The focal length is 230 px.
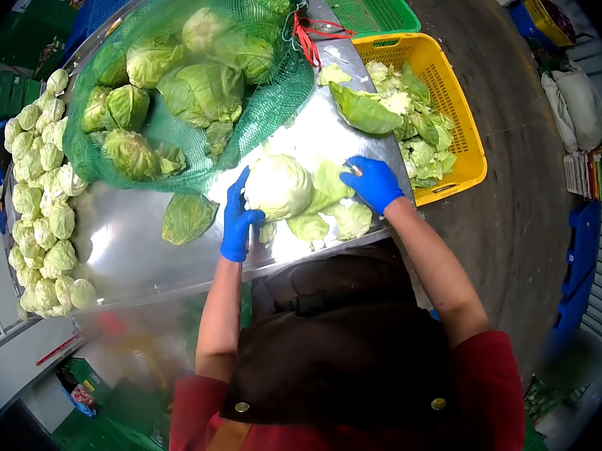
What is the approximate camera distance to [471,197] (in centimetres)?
117.0

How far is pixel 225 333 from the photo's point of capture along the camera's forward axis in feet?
1.160

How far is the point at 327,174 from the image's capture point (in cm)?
44.8

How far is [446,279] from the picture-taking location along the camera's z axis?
291mm

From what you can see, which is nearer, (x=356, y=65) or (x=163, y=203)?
(x=356, y=65)

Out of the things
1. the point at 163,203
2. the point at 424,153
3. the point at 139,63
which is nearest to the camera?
the point at 139,63

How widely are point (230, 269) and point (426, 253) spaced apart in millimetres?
326

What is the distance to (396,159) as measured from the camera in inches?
18.31

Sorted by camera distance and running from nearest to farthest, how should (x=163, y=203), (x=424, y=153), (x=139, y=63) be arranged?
(x=139, y=63) → (x=163, y=203) → (x=424, y=153)

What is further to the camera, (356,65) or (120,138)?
(356,65)

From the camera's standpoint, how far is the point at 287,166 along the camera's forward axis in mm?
380

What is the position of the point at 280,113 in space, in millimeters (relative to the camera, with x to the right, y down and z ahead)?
(-39, -219, 416)

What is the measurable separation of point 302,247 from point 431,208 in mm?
1042

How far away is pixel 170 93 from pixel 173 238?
32.3cm

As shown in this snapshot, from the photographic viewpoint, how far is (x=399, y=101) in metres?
0.409

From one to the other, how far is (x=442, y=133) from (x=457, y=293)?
0.733 meters

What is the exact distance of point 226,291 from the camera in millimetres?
380

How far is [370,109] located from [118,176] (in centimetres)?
51.3

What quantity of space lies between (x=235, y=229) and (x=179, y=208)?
19.3 centimetres

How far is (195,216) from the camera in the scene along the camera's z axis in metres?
0.478

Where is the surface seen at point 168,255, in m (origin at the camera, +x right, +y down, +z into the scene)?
(-0.344, 0.080, 0.531)

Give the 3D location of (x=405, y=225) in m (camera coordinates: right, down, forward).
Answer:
(0.164, 0.001, 0.339)

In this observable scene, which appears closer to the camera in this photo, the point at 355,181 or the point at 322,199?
the point at 355,181
